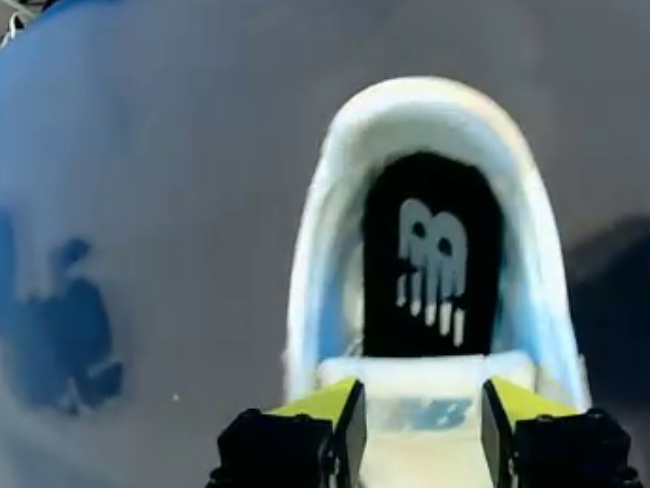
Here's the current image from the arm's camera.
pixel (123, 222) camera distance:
10.5 inches
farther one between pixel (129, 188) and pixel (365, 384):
pixel (129, 188)
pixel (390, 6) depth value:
8.3 inches
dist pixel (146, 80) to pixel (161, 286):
6.0 inches
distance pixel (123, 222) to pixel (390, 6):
9.1 inches
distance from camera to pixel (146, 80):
10.6 inches
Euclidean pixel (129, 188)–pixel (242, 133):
4.0 inches
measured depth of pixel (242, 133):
9.3 inches
